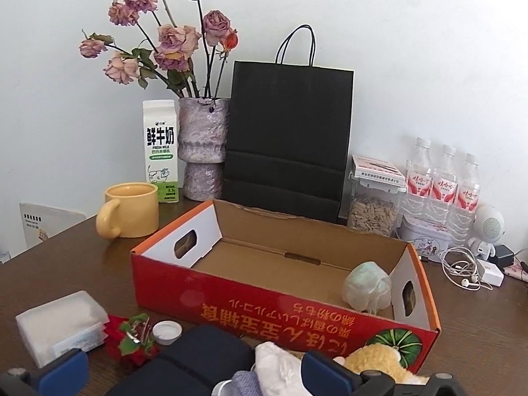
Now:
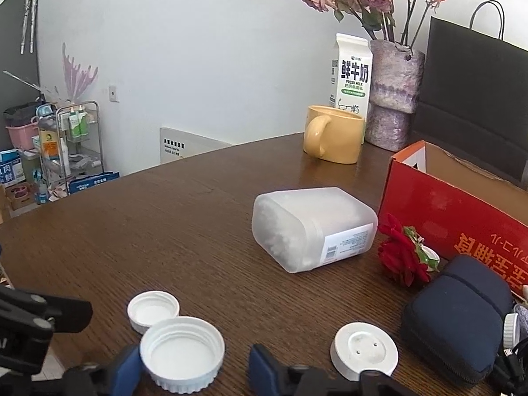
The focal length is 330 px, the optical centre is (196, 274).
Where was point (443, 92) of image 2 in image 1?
[249, 135]
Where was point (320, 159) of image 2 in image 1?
[119, 238]
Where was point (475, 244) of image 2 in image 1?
[218, 310]
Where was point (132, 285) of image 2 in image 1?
out of view
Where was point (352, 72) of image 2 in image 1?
[158, 138]
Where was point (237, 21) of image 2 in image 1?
[72, 94]
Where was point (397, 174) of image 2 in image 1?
[139, 265]
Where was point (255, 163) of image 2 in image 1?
[56, 258]
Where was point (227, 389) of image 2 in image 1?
out of view
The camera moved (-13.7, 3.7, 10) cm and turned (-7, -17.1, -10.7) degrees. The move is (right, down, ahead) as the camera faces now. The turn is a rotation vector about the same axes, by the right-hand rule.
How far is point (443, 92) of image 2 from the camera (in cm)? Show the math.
In image 1: (249, 135)
Lens distortion: too large to triangulate
Depth ≈ 42.8 cm
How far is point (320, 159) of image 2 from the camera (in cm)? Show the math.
In image 1: (119, 238)
Lens distortion: too large to triangulate
Depth ≈ 46.3 cm
